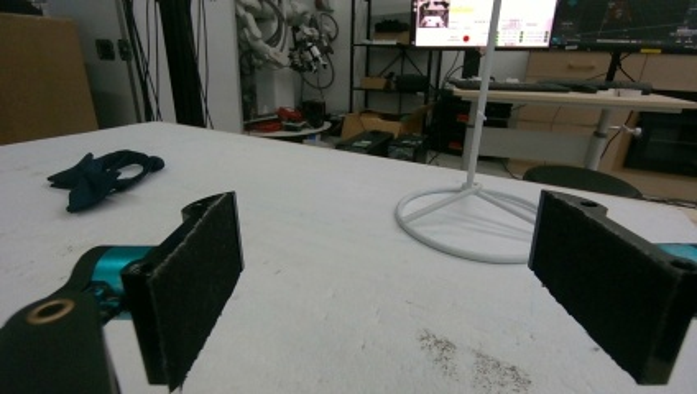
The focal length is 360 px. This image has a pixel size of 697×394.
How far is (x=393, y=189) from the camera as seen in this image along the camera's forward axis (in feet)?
1.227

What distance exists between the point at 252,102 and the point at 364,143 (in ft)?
4.810

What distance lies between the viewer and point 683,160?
2.028 metres

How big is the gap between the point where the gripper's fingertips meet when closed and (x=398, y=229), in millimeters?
183

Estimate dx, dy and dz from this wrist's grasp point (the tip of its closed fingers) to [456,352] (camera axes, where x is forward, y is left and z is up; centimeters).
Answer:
(6.1, -4.4, -6.9)

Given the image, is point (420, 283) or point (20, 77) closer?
point (420, 283)

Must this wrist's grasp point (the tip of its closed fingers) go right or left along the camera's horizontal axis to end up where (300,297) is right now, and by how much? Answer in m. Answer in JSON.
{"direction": "left", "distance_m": 0.037}

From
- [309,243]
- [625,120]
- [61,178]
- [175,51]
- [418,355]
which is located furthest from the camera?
[625,120]

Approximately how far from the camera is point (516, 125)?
241.1 centimetres

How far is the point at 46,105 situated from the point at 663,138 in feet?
10.061

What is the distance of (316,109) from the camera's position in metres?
3.117

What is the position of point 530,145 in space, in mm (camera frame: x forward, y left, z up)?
(1782, -912, 257)

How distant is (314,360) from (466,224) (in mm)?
185

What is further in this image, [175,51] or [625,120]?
[625,120]

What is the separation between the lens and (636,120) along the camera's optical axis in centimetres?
206.6

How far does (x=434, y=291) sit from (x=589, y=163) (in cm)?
182.9

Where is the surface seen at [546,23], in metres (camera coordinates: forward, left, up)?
(1.514, -0.848, 0.739)

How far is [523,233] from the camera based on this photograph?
11.27 inches

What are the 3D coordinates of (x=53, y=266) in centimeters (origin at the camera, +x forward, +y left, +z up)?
(23.2, 19.3, -4.6)

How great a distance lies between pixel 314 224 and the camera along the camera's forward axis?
0.296m

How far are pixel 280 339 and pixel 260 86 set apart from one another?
2.972 metres

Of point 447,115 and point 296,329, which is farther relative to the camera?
point 447,115

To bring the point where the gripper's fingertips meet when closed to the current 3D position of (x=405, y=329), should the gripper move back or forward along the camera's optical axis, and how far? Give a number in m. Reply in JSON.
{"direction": "forward", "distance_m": 0.075}

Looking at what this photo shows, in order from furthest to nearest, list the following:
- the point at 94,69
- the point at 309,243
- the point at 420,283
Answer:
1. the point at 94,69
2. the point at 309,243
3. the point at 420,283

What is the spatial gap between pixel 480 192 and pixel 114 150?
0.481 metres

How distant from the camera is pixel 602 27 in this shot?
4.834 feet

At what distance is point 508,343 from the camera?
17.9 centimetres
